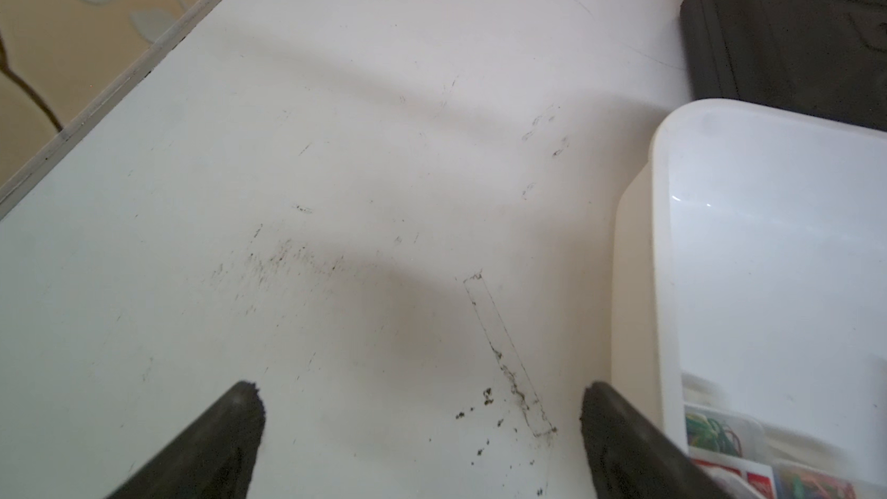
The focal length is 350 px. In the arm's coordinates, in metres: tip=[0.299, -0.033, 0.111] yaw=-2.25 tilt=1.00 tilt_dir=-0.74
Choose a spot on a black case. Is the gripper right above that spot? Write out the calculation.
Black case: pixel (806, 31)
Where the gripper would land: (405, 410)
Offset right in the image ~ 0.257 m
Offset up in the image ~ 0.205 m
Image right, in the arm's axes = (cos(yaw), sin(yaw)) = (cos(-2.25), sin(-2.25)) = (-0.628, -0.778)
Image up, in the arm's axes = (-sin(yaw), cos(yaw)) = (0.778, -0.628)
Move = offset right * image right + offset up * image up = 0.257 * (-0.628, -0.778) + 0.205 * (0.778, -0.628) = (-0.002, -0.329) m
Goal = tip + move = (0.299, -0.033) + (-0.002, -0.329) = (0.297, -0.362) m
Distance to move = sqrt((-0.002)**2 + (-0.329)**2) = 0.329 m
Lined up (within 0.02 m)? 0.329 >= 0.02, so no
